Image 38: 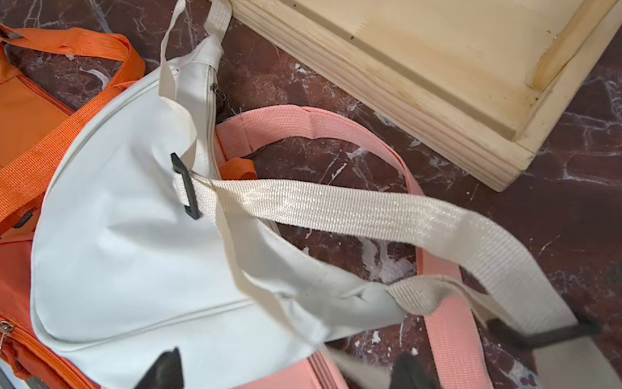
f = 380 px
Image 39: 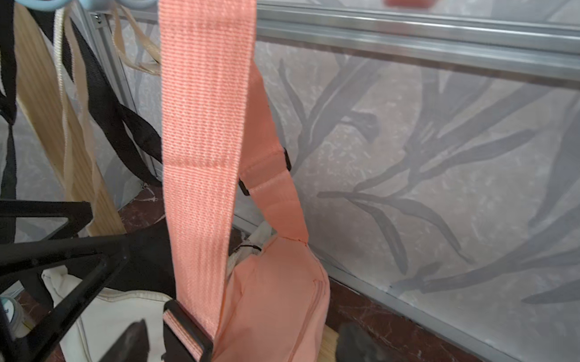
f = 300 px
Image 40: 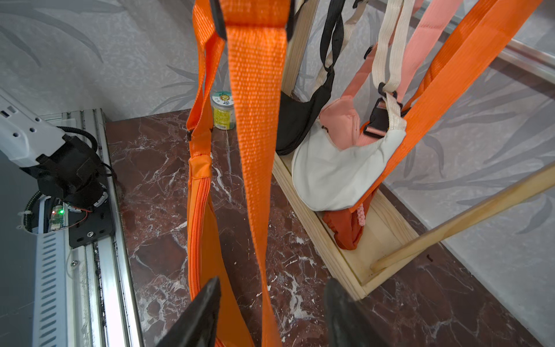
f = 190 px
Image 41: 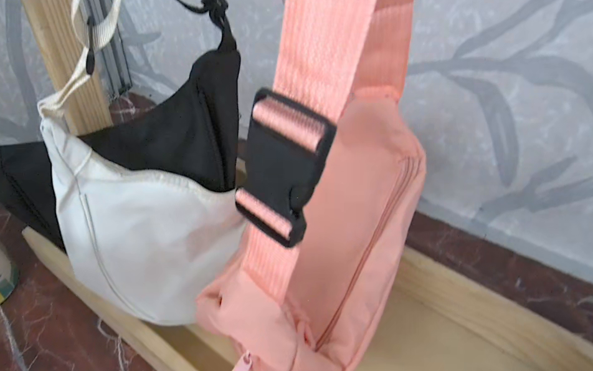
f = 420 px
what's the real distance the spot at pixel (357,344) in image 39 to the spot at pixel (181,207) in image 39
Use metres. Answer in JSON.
{"answer_m": 0.100}
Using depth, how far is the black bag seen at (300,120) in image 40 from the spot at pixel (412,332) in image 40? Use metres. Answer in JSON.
{"answer_m": 0.497}
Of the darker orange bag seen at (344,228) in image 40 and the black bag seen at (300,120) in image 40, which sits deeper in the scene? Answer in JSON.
{"answer": "black bag"}
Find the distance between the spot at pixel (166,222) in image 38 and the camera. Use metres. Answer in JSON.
{"answer_m": 0.238}
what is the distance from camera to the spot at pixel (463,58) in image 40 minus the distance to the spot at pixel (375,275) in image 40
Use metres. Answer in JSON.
{"answer_m": -0.165}
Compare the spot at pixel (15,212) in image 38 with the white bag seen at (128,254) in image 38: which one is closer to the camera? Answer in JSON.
{"answer": "white bag seen at (128,254) in image 38"}
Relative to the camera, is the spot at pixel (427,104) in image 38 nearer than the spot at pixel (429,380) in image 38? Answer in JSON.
{"answer": false}
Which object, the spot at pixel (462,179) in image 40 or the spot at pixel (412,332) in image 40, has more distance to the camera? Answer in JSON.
{"answer": "spot at pixel (462,179) in image 40"}
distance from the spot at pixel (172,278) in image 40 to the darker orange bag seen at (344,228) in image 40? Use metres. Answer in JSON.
{"answer_m": 0.353}
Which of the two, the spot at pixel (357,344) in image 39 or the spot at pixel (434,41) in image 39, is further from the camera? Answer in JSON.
{"answer": "spot at pixel (434,41) in image 39"}
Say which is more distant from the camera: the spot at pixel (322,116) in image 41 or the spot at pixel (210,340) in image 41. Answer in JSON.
{"answer": "spot at pixel (210,340) in image 41"}
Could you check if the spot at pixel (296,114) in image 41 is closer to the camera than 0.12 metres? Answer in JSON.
{"answer": false}
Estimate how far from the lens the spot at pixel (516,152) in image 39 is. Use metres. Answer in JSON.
{"answer_m": 0.346}
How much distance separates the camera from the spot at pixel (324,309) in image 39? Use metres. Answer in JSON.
{"answer_m": 0.344}
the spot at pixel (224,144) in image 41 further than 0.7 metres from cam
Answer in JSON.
{"answer": false}
